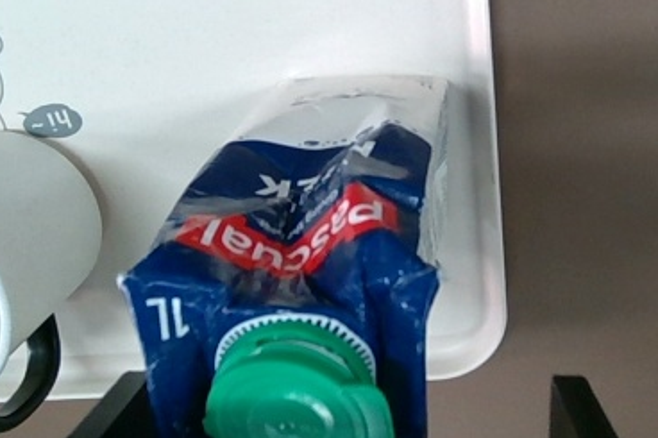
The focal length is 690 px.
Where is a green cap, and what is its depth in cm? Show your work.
Pixel: (299, 413)
Opposite edges: (208, 399), (385, 399)
Span in pixels = 385 - 208 = 177 px
Actual span ≈ 3.3 cm
Distance from the camera = focal length × actual span / span in pixels = 690 × 3.3 / 177 = 12.9 cm
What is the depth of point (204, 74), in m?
0.308
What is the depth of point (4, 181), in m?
0.276
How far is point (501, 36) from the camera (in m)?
0.300
